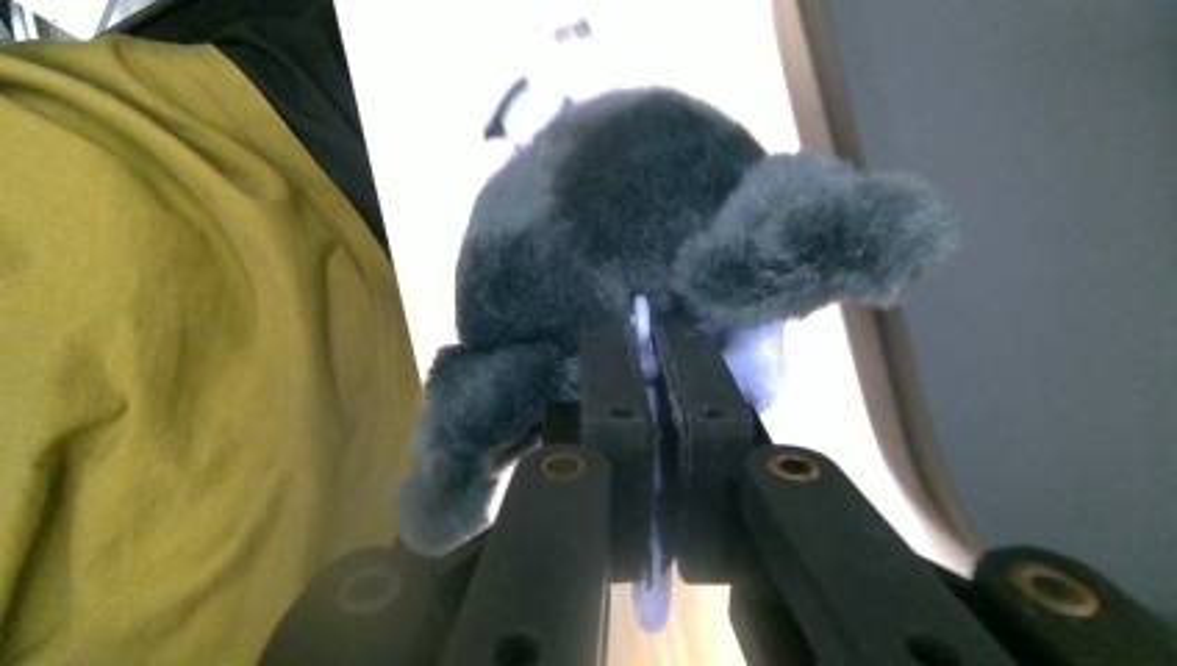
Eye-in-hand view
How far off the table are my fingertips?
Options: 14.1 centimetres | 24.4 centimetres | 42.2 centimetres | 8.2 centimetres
8.2 centimetres
